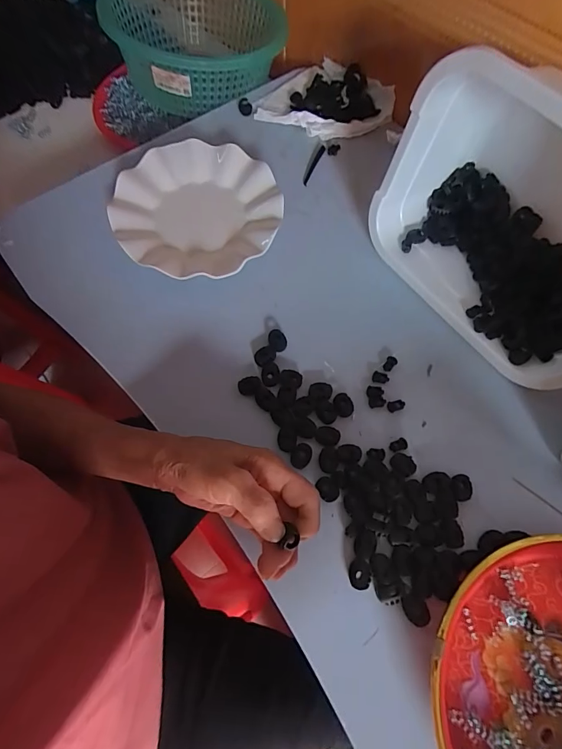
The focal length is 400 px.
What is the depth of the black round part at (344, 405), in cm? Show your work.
Opposite edges: (343, 393), (343, 418)
Actual size ~ 2.4 cm
Size in the image = 418 - 393 = 25 px
Depth = focal length * actual size / size in the image = 400 * 2.4 / 25 = 38.4 cm
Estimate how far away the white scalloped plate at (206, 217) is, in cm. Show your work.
Opposite edges: (106, 209), (284, 209)
Actual size ~ 19.7 cm
Size in the image = 284 - 106 = 178 px
Depth = focal length * actual size / size in the image = 400 * 19.7 / 178 = 44.3 cm
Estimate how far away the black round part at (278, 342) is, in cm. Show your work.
Opposite edges: (277, 328), (277, 352)
Actual size ~ 2.4 cm
Size in the image = 352 - 328 = 24 px
Depth = focal length * actual size / size in the image = 400 * 2.4 / 24 = 40.0 cm
